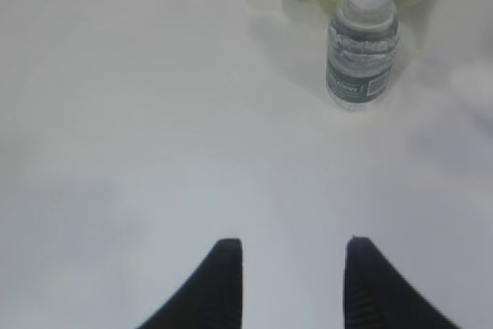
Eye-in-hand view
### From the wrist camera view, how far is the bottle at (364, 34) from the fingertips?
Approximately 0.280 m.

